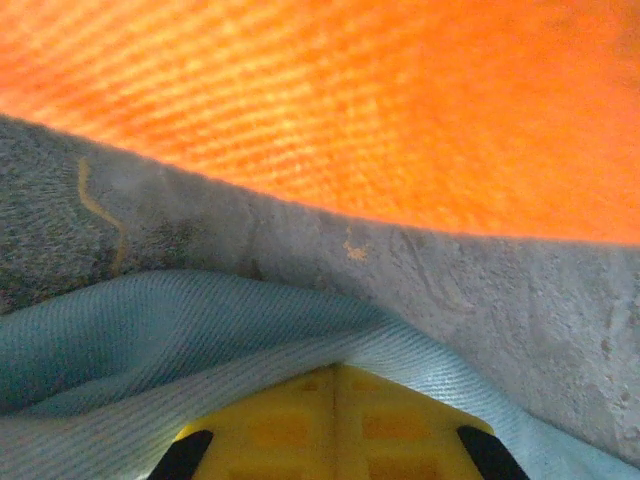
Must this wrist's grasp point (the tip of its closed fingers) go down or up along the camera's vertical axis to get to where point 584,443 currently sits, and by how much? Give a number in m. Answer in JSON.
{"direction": "down", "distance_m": 0.057}

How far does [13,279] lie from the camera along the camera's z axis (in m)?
0.096

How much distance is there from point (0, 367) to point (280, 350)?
6.1 cm

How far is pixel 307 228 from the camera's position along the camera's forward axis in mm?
118

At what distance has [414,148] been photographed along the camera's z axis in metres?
0.121

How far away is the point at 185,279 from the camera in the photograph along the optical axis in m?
0.097

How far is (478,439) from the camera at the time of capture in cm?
5.9

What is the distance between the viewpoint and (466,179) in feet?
0.423

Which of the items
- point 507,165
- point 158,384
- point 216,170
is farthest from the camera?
point 507,165

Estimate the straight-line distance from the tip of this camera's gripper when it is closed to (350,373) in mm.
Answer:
11

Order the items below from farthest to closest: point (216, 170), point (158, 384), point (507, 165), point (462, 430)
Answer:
1. point (507, 165)
2. point (216, 170)
3. point (158, 384)
4. point (462, 430)

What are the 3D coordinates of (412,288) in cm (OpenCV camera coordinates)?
(3.0, 1.6, 13.3)

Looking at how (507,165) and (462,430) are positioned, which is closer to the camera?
(462,430)

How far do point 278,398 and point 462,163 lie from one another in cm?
9.3

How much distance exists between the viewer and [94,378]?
92mm

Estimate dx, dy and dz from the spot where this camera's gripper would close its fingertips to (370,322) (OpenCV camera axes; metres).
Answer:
(0.011, -0.013, 0.014)

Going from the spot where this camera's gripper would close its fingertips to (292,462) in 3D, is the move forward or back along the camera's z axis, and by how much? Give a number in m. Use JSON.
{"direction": "back", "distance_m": 0.036}

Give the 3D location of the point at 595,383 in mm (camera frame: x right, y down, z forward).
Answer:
(121, 64, 174)

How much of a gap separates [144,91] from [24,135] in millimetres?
29

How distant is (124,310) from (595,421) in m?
0.204

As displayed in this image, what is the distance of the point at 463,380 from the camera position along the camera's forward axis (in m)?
0.125

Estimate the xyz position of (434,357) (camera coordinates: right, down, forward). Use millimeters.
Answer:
(32, 35, 116)

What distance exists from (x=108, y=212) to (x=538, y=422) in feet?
0.588

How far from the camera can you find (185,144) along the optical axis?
103 millimetres

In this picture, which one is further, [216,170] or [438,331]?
[438,331]

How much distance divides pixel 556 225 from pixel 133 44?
150 mm

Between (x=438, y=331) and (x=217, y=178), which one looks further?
(x=438, y=331)
